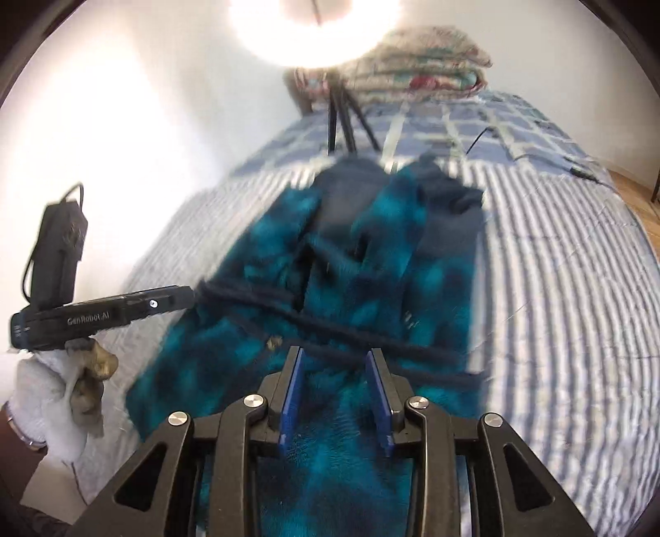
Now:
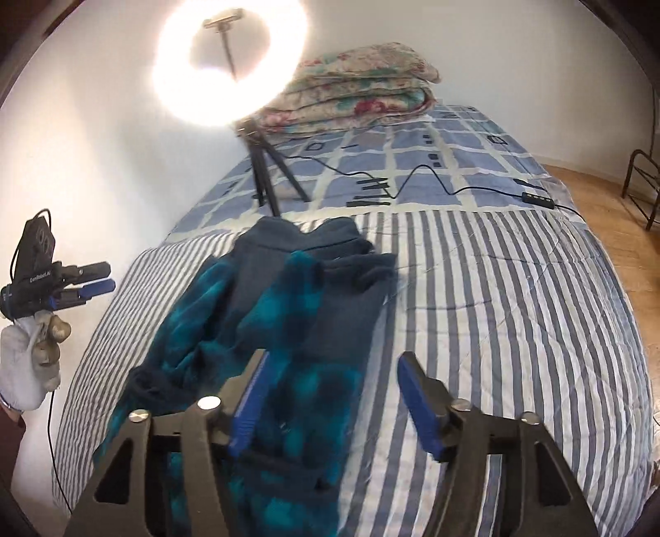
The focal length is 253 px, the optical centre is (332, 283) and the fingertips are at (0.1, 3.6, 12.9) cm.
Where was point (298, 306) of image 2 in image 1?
[410, 214]
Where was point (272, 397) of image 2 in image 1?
[399, 290]
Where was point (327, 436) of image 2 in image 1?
[459, 328]
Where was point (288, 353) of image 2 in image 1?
[410, 249]
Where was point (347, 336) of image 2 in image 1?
[457, 243]
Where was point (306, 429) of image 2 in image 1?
[436, 322]
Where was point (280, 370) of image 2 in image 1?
[403, 263]
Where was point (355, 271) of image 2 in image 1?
[451, 197]
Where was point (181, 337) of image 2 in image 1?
[271, 245]
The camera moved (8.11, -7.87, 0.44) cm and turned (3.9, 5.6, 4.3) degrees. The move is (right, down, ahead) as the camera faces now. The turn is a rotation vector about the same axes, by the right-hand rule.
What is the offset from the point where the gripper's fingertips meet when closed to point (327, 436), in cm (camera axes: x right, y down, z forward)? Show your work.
Same point in image 1: (459, 328)
Lens distortion: too large to triangulate
Depth by eye ≈ 16.6 cm
Right of the camera ≈ -0.4 cm
Down from the camera ≈ 11.5 cm
From the fingertips = (right, down, depth) − fingertips = (-0.4, 11.5, 16.6) − (0.1, 3.6, 12.9) = (-0.5, 7.9, 3.7) cm
Between the fingers? no
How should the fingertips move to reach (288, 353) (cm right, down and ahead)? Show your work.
Same point in image 1: (410, 249)
Lens distortion: small
Corrected for the turn = (410, 249) rotated by (-3.9, -5.6, -4.3) degrees = (381, 262)
Shift in x = 381 − 288 = 93 px
Pixels from centre = 381 − 332 = 49 px
Depth = (focal length × move right − pixels from centre × move ahead) ÷ shift = (253 × 8.11 − 49 × 0.44) ÷ 93 = (2051.83 − 21.56) ÷ 93 = 2030.27 ÷ 93 = 21.8 cm
Right of the camera ≈ -3.9 cm
Down from the camera ≈ 6.3 cm
From the fingertips = (right, down, depth) − fingertips = (-3.9, 6.3, 21.8) − (0.1, 3.6, 12.9) = (-4.0, 2.7, 8.9) cm
Between the fingers? no
